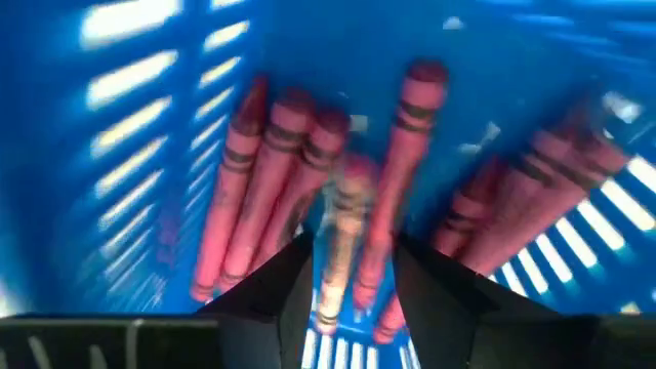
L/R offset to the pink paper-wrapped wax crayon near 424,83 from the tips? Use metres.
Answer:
Right by 0.011m
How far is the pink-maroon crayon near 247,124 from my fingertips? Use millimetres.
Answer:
53mm
